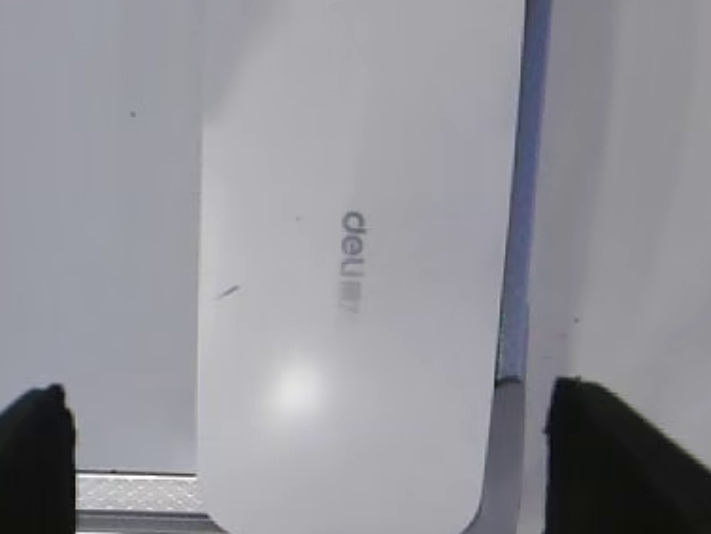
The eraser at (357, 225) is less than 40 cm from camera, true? Yes.
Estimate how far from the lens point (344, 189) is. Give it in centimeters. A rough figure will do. Approximately 18 cm.
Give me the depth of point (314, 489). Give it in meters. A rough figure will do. Approximately 0.20 m.
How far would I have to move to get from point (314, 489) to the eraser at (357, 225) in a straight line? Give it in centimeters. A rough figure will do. Approximately 6 cm.
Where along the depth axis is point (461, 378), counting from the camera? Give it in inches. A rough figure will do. Approximately 7 in.
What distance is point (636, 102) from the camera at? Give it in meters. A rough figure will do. Approximately 0.22 m.
